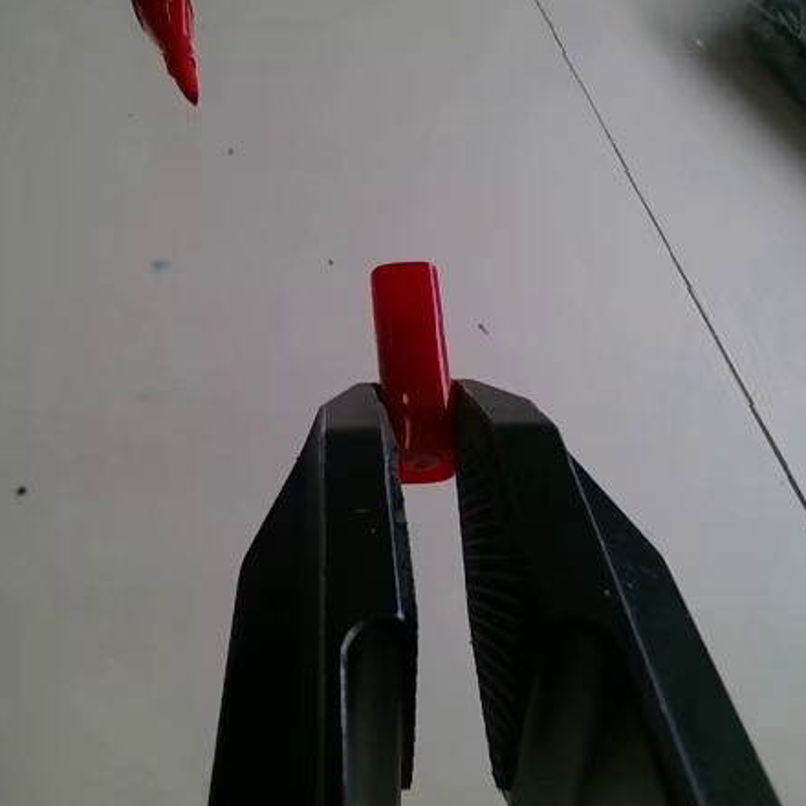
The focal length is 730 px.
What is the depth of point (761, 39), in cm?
35.4
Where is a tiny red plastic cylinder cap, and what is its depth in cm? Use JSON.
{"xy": [405, 292], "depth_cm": 10.3}
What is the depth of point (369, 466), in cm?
7.2
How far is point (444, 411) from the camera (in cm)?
9.6
